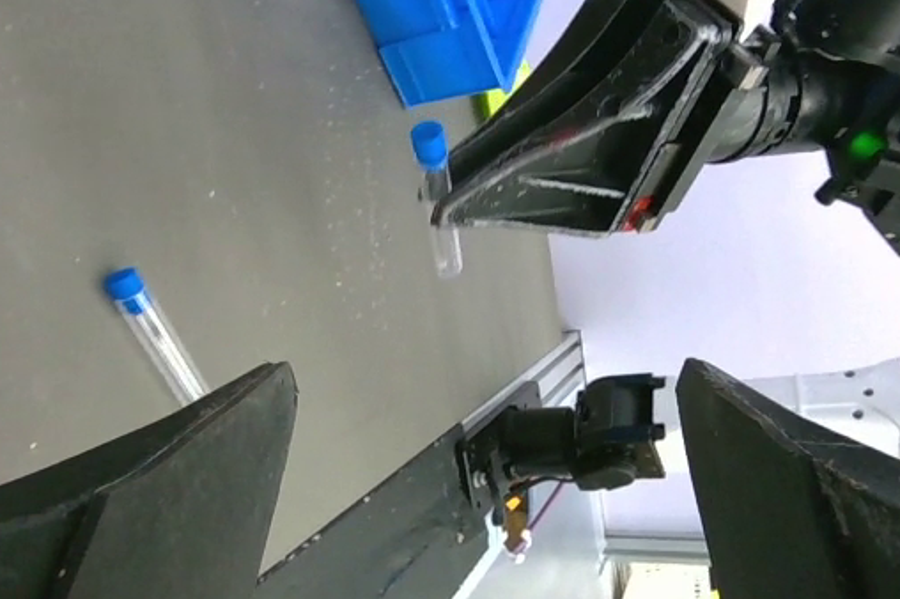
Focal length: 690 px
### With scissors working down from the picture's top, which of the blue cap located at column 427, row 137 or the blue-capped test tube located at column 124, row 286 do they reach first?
the blue cap

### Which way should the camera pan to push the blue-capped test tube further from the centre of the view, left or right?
right

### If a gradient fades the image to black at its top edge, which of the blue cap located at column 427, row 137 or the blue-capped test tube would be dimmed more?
the blue cap

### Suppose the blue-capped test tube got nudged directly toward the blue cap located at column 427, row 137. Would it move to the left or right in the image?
right

